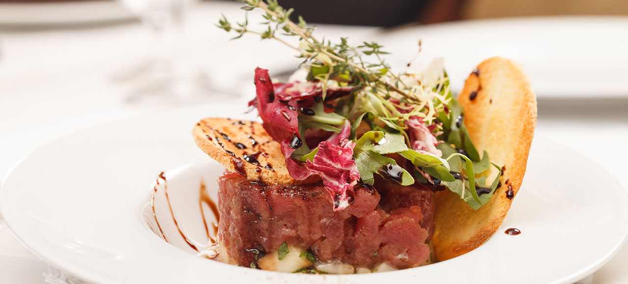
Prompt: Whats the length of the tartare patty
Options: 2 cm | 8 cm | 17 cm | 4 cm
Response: 8 cm

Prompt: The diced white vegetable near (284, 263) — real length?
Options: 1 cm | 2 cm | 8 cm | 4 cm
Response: 2 cm

